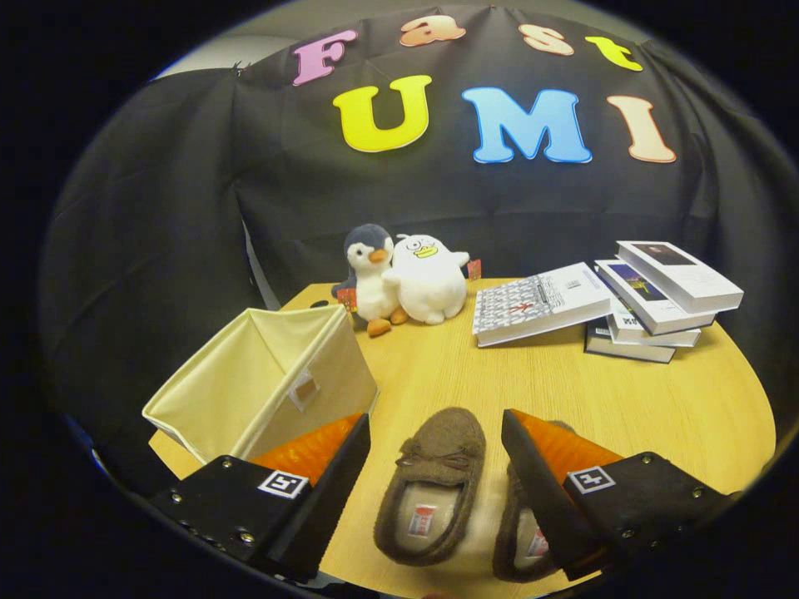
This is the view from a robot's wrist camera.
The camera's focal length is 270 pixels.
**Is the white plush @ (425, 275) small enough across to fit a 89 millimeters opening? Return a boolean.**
false

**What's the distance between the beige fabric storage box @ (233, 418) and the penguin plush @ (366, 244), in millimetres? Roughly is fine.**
414 millimeters

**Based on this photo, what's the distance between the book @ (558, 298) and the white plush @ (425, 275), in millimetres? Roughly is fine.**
246 millimeters

